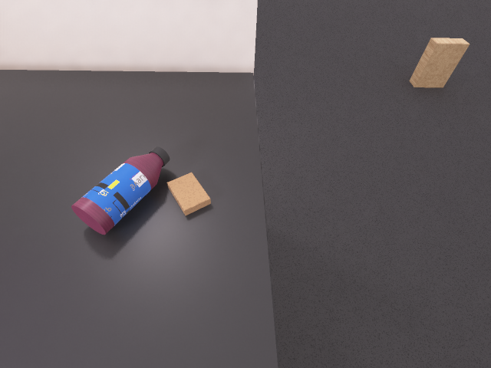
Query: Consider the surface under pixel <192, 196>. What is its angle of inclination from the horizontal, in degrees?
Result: 0
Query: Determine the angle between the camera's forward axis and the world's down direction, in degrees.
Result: 41
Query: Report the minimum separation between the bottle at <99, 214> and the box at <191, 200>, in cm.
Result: 1.2
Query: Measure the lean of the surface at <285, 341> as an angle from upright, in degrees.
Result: 90
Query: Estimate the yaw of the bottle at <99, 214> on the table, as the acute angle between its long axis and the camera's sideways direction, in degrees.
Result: 61
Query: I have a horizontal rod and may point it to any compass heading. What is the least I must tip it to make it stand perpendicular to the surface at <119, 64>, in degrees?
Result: 0
